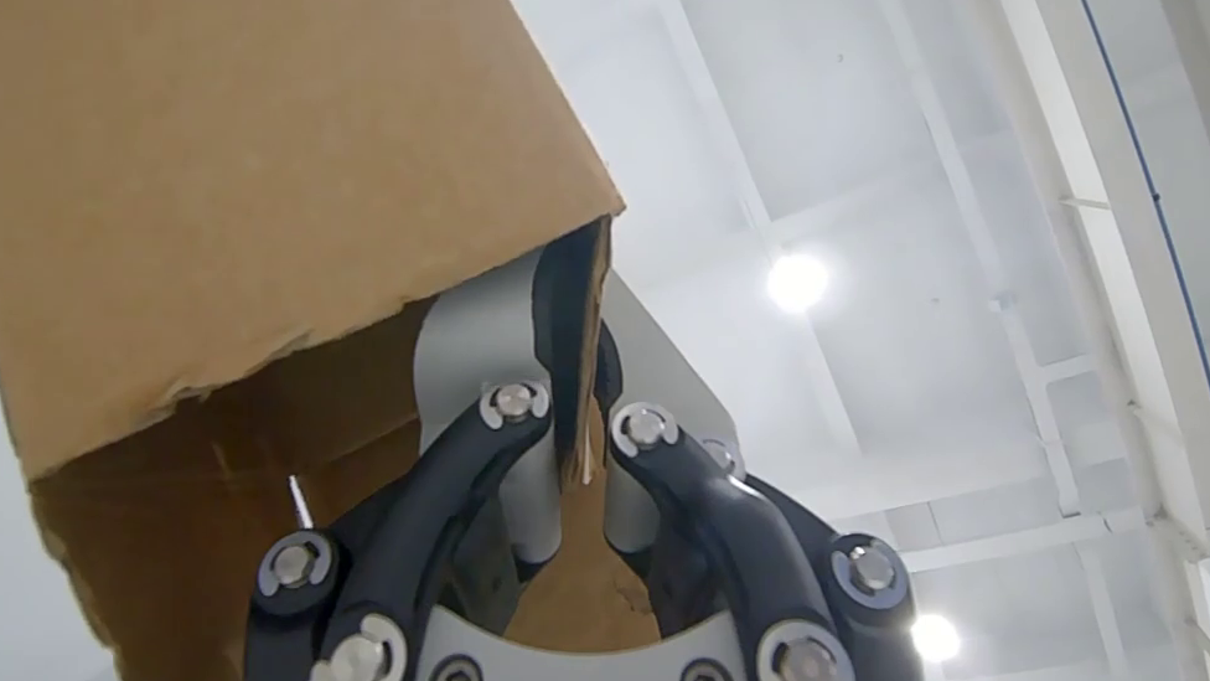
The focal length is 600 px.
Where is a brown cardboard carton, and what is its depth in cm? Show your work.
Pixel: (259, 114)
Opposite edges: (4, 404), (561, 96)
Size in pixels = sqrt((561 - 4)^2 + (404 - 96)^2) = 636 px
Physical size ≈ 9.5 cm
Depth = focal length * physical size / size in pixels = 600 * 9.5 / 636 = 9.0 cm
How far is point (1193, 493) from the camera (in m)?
3.73
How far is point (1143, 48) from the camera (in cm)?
364.3
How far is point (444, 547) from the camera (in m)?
0.07
